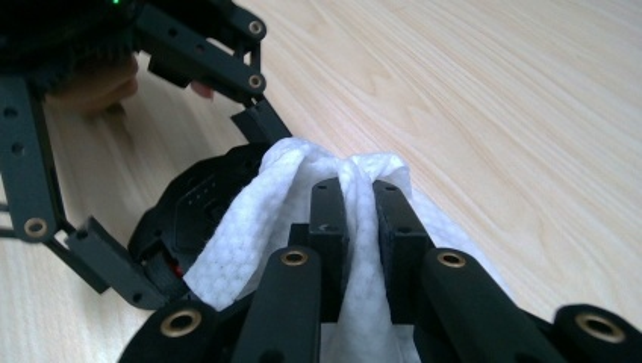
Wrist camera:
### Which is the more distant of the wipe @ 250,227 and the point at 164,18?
the point at 164,18

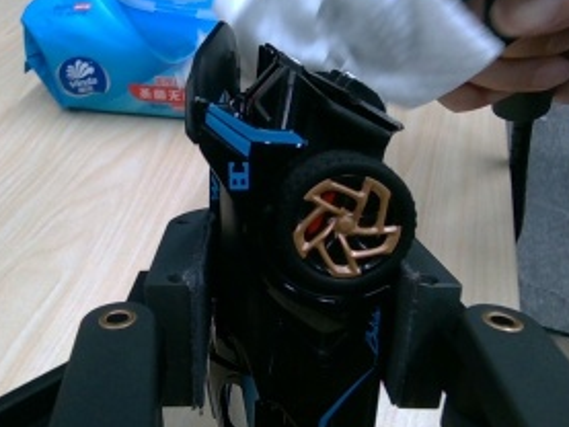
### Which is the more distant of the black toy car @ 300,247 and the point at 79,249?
the point at 79,249

